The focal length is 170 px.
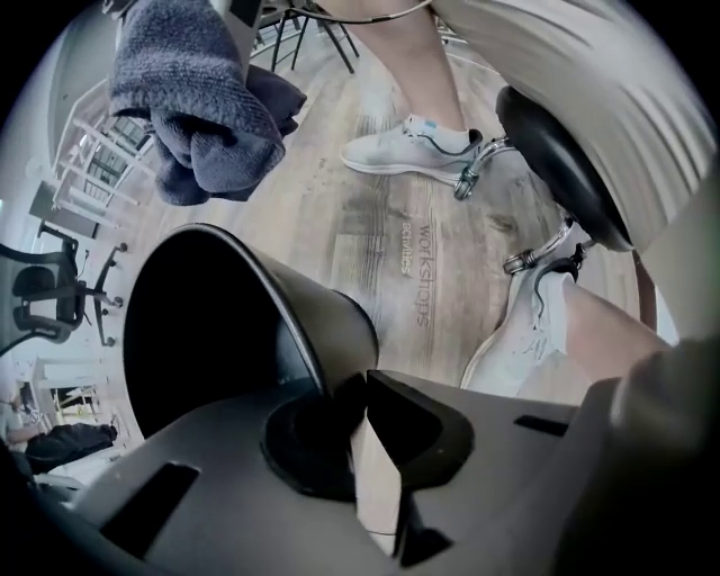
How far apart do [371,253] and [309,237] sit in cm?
13.6

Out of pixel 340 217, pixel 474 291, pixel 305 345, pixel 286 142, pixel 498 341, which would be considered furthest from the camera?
pixel 286 142

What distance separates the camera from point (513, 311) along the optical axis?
0.231 meters

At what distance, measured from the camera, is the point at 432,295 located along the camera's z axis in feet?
0.975

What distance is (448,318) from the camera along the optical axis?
0.942ft

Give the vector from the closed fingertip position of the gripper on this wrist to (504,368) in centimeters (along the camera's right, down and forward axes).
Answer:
(21.2, 7.3, 9.4)

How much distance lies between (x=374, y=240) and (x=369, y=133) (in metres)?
0.339

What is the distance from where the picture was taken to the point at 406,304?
11.81 inches

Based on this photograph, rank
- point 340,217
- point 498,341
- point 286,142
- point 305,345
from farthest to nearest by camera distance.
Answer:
point 286,142 → point 340,217 → point 498,341 → point 305,345

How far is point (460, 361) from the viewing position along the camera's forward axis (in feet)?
0.891

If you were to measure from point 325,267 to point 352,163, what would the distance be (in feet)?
0.839

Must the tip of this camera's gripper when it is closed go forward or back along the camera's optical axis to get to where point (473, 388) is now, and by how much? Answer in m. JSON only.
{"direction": "forward", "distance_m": 0.125}

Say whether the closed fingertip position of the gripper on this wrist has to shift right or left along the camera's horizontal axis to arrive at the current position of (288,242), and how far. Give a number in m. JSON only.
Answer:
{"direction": "left", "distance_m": 0.169}

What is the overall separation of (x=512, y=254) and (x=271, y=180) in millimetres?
613

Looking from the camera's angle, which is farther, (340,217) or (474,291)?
(340,217)

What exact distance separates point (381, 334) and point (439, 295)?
0.127m

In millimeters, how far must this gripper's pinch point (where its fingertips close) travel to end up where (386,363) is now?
198

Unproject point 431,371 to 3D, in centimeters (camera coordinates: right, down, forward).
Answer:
(12.4, 15.2, 27.5)

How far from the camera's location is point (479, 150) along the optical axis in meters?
0.230

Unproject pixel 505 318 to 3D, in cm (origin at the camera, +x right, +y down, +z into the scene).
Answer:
(26.8, 5.9, 26.1)

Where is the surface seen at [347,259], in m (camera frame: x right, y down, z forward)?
(-0.030, -0.055, 0.326)

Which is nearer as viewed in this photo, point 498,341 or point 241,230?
point 498,341

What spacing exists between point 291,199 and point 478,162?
413 millimetres

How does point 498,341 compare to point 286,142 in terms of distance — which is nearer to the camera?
point 498,341

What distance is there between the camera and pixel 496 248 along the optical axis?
0.296 metres

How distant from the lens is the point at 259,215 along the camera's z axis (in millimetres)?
370

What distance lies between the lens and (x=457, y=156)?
0.818ft
